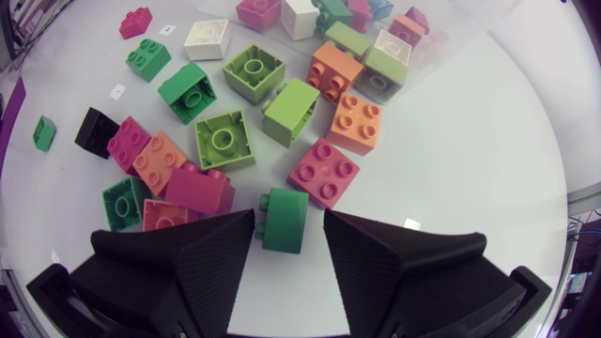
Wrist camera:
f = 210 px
Prompt: What's the actual width across the dark green brick?
Response: roughly 19 mm

Prompt: What depth does the camera see the dark green brick at?
Response: roughly 102 mm

